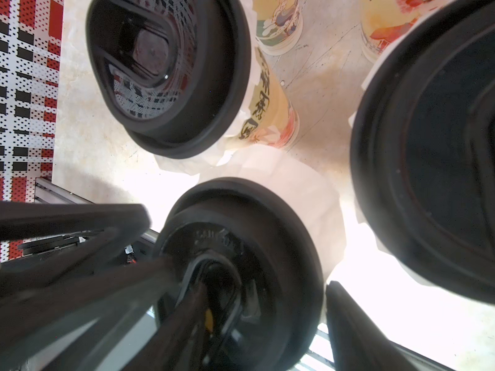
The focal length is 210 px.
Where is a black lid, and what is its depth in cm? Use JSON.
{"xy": [170, 50], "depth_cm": 8.8}
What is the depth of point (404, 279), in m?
0.226
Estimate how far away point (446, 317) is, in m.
0.215
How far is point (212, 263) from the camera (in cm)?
9.0
